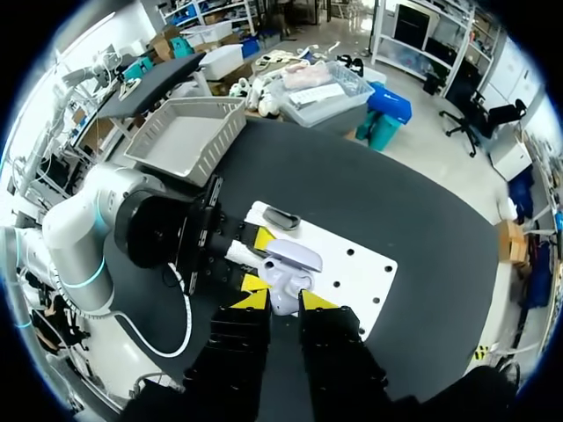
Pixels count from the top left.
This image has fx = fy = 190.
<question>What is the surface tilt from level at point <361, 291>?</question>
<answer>0°</answer>
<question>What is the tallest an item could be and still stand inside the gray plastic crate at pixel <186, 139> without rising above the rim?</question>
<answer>0.079 m</answer>
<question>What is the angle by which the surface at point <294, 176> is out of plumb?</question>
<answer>90°</answer>
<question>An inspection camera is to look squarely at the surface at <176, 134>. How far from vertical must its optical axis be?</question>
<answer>1°</answer>
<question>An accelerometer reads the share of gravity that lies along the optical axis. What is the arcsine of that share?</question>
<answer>68°</answer>
